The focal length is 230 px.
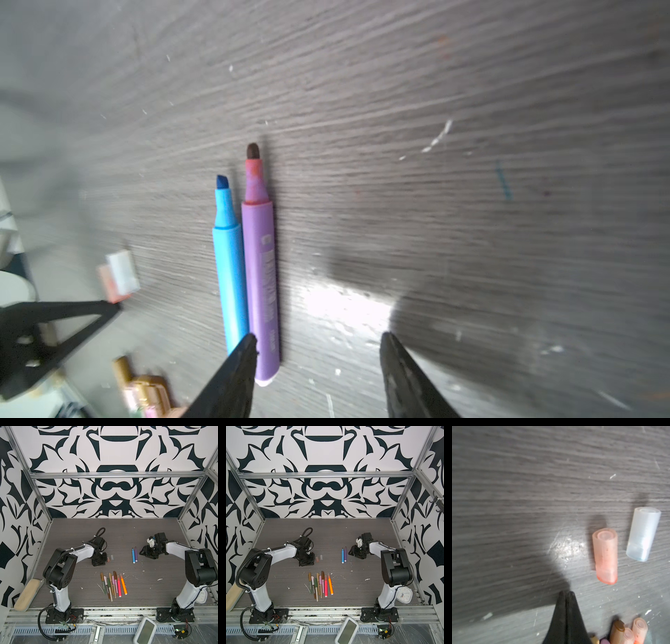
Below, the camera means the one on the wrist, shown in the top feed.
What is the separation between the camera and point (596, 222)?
6.4cm

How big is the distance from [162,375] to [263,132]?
26.2cm

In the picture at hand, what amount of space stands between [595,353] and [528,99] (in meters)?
0.072

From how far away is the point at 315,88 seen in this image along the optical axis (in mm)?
96

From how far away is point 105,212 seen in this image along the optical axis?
0.227 m

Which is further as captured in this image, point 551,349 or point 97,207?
point 97,207

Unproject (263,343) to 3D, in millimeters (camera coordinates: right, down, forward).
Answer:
(-30, 66, 124)

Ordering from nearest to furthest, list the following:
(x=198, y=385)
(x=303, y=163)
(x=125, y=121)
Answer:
1. (x=303, y=163)
2. (x=125, y=121)
3. (x=198, y=385)

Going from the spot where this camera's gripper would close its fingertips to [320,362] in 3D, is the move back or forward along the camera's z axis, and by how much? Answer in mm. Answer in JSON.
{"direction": "forward", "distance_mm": 29}

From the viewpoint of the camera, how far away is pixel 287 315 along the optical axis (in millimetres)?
129

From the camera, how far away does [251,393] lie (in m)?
0.065

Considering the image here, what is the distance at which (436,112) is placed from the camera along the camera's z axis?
0.077 meters

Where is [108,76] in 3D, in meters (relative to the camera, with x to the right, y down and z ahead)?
(-0.158, -0.095, 0.175)

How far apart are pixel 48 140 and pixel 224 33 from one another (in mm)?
314

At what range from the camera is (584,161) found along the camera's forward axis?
0.063 metres

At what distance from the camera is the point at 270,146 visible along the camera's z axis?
0.112 m

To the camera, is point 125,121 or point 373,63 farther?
point 125,121

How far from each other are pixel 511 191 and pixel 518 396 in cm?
6.7

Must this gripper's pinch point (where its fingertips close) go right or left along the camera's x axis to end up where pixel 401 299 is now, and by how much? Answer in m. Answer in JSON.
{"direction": "right", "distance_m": 0.034}

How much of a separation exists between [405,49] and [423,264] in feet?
0.232

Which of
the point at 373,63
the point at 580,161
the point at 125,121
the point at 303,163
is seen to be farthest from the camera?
the point at 125,121

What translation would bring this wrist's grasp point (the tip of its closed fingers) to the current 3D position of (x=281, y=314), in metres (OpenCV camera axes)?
(-0.021, 0.004, 0.036)

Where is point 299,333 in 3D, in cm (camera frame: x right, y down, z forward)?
(-1.2, 6.2, 12.7)

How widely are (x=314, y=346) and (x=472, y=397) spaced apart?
0.070m

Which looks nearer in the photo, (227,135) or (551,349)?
(551,349)

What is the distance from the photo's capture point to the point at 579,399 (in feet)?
0.238

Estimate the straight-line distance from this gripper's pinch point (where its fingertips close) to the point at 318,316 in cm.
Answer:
2.4
